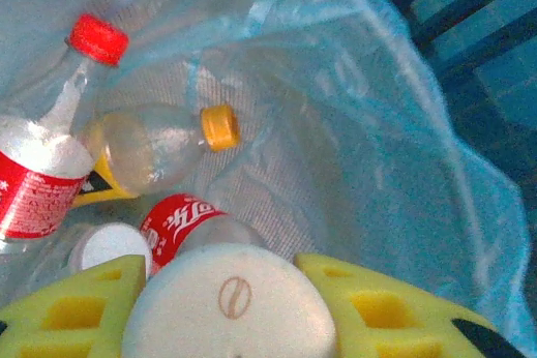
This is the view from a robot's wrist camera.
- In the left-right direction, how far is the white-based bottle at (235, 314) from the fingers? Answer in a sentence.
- Centering the tool tip on the white-based bottle at (235, 314) calls for a sideways translation of 0.001 meters to the right.
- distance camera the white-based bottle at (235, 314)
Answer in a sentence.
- The z-distance from the camera to the white-based bottle at (235, 314) is 0.059 meters.
